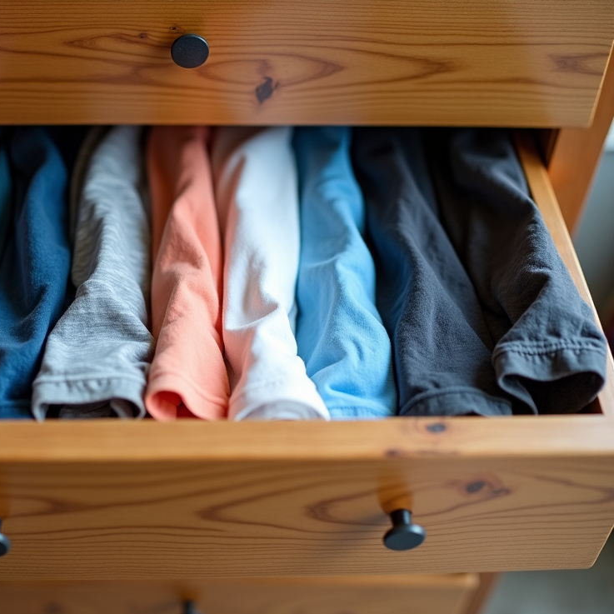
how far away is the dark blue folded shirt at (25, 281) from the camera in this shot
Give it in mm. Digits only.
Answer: 1024
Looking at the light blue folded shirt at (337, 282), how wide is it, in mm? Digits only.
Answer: 64
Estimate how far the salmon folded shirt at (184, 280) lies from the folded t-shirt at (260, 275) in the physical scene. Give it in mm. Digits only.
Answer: 64
